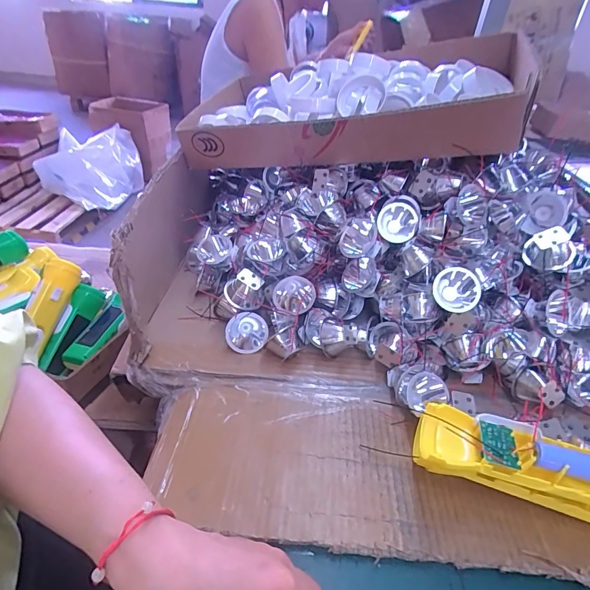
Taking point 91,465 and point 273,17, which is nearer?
point 91,465

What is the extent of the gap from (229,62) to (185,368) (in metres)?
0.966

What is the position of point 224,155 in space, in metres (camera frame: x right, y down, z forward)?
(-0.093, -0.183, 0.519)

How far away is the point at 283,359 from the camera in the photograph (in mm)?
412

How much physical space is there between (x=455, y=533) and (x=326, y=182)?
0.363 metres

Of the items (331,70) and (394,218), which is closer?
(394,218)

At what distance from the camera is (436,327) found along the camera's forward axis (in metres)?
0.399

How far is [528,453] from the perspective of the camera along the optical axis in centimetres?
28.2

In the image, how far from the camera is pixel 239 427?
0.360m

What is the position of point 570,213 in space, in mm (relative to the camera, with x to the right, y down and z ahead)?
(289, -85, 412)

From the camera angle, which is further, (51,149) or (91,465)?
(51,149)

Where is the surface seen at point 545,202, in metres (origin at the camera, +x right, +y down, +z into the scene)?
(0.261, -0.097, 0.411)

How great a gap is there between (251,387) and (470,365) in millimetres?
216

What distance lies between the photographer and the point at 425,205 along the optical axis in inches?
17.64

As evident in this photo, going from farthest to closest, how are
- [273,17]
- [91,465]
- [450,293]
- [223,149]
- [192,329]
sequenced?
[273,17] > [223,149] > [192,329] > [450,293] > [91,465]

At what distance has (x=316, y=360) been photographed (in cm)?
41.8

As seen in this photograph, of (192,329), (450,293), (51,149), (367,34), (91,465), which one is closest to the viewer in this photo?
(91,465)

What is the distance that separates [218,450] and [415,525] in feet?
0.546

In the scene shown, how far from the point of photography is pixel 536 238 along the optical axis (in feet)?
1.267

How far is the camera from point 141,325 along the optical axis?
394 mm

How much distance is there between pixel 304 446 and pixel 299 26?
8.582ft

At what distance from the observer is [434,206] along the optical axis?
0.443 meters

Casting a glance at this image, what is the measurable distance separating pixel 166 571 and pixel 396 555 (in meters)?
0.167
